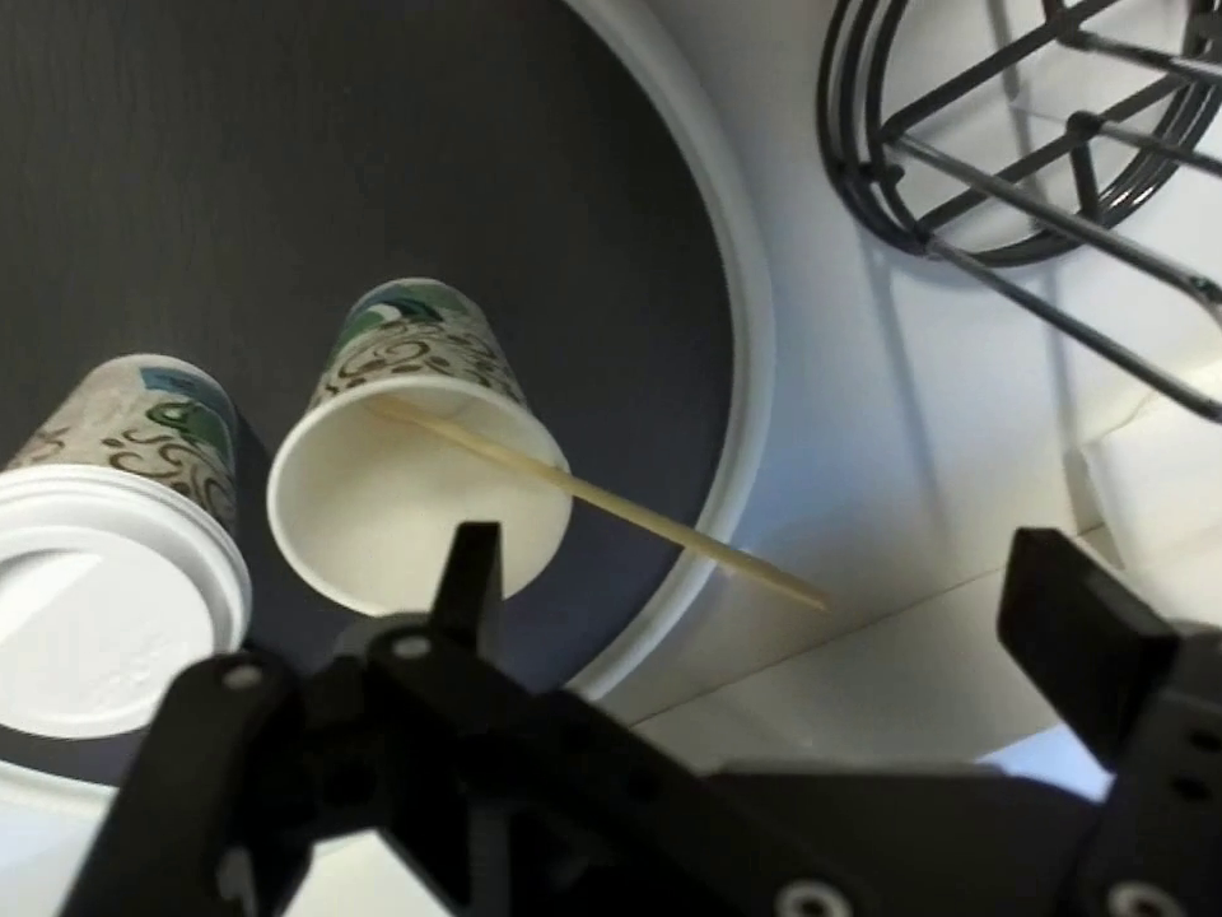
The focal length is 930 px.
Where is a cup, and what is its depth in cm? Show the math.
Position in the image: (378, 488)
Edges: (274, 538), (523, 396)
Apparent size = sqrt((523 - 274)^2 + (538 - 396)^2) = 287 px
Physical size ≈ 8.4 cm
Distance from the camera = focal length * physical size / apparent size = 930 * 8.4 / 287 = 27.2 cm
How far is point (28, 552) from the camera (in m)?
0.254
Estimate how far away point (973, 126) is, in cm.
38.2
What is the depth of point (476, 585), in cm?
13.3
